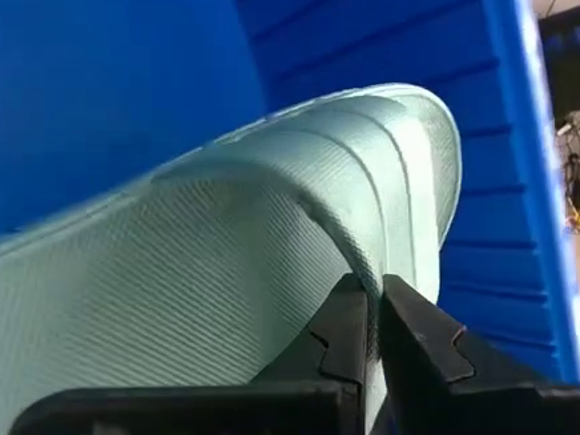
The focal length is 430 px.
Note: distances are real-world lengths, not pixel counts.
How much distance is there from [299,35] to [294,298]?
20.8 cm

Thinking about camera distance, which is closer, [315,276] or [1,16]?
[315,276]

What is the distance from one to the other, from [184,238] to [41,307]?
0.041 metres

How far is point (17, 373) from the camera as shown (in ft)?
0.407

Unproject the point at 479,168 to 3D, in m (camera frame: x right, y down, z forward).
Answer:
(0.103, -0.027, 0.224)

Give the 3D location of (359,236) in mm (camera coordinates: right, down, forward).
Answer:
(17, 4, 101)

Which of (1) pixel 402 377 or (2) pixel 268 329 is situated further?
(2) pixel 268 329

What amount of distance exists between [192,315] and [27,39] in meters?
0.204

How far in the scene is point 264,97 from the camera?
0.334 meters

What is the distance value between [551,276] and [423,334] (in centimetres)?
19.2

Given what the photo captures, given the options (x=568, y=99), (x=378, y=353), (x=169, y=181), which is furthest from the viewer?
(x=568, y=99)

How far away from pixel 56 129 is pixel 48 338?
0.167 metres

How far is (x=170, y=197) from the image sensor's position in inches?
4.89

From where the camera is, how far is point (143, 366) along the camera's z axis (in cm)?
13.0

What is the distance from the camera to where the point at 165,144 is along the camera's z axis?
0.295 m

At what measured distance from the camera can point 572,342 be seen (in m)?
0.225

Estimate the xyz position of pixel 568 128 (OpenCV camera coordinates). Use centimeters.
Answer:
(160.7, -51.6, 232.0)

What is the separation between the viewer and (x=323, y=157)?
0.108m

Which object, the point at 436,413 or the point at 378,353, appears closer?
the point at 436,413

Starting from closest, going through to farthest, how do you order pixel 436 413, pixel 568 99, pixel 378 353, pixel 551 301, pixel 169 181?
pixel 436 413, pixel 378 353, pixel 169 181, pixel 551 301, pixel 568 99

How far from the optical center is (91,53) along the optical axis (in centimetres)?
27.1

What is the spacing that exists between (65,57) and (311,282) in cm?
21.2

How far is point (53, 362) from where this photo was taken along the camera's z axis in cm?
12.6
